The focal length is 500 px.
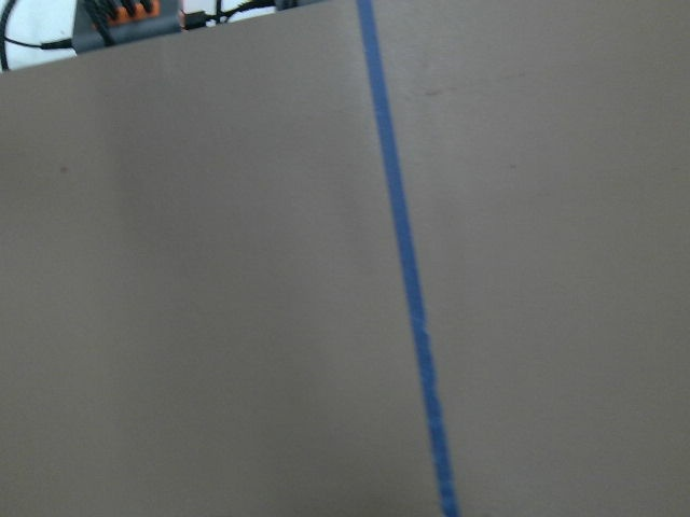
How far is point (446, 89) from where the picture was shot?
0.33m

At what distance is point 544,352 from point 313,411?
147mm

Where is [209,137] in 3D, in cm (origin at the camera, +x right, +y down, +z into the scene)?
(-9.0, -7.9, 32.9)

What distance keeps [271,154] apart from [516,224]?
0.537 feet

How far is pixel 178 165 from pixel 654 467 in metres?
0.35

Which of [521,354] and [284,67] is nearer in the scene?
[521,354]

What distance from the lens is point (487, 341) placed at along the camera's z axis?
0.31m

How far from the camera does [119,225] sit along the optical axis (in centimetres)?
32.6

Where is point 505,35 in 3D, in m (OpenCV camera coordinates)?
(0.104, -0.146, 0.328)

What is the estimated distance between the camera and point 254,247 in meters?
0.32

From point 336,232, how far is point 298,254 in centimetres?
2.9

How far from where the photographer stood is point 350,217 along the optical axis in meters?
0.32

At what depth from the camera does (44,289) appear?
0.32 metres

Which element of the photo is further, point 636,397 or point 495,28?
point 495,28

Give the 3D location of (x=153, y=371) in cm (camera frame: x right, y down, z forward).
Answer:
(-12.2, 7.2, 31.5)

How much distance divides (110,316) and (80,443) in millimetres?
81

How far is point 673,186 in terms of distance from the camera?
0.31 meters

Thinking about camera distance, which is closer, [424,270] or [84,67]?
[424,270]

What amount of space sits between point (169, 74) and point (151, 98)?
0.02 meters

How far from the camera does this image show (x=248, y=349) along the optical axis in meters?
0.31

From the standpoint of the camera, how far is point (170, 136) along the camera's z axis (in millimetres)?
331
